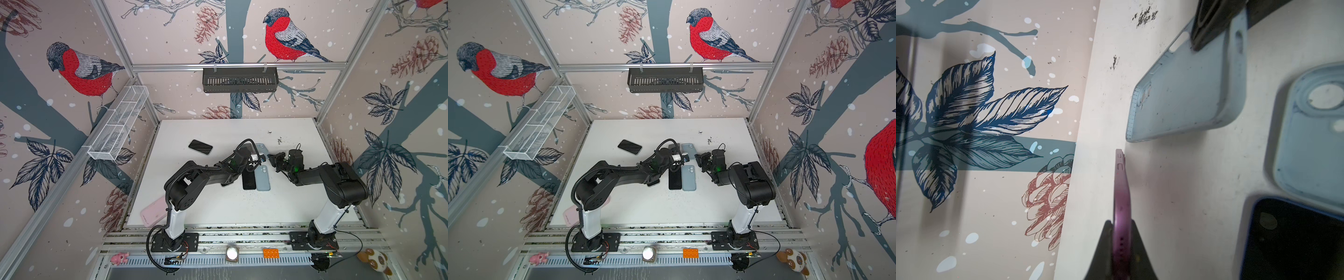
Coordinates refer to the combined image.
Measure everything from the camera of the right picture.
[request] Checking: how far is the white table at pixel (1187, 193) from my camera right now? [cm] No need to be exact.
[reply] That's 16 cm.
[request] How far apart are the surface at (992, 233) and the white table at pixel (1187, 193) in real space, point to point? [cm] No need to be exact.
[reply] It's about 47 cm.
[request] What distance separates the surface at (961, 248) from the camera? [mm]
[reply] I'd say 358 mm.
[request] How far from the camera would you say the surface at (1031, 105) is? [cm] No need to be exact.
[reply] About 39 cm.
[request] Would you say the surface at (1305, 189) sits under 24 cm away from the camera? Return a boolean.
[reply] True
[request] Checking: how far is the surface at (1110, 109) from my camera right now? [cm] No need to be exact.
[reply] Depth: 31 cm.
